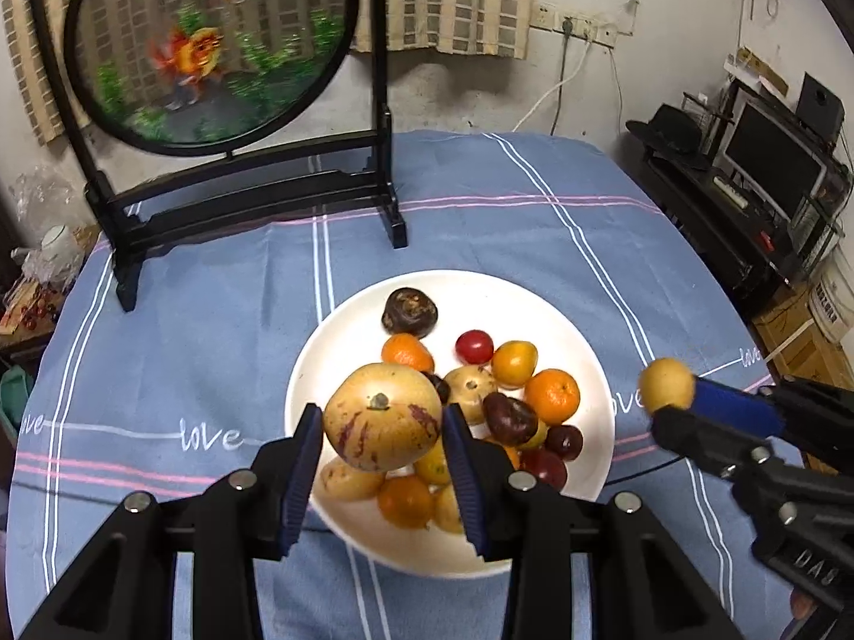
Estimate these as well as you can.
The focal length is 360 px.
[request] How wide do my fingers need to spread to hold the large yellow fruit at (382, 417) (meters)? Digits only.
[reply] 0.040
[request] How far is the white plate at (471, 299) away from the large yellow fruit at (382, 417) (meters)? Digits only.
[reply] 0.236
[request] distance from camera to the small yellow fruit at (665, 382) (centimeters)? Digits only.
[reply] 10.4
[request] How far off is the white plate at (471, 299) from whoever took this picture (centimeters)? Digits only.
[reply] 32.7
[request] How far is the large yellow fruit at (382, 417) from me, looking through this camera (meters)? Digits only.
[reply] 0.111
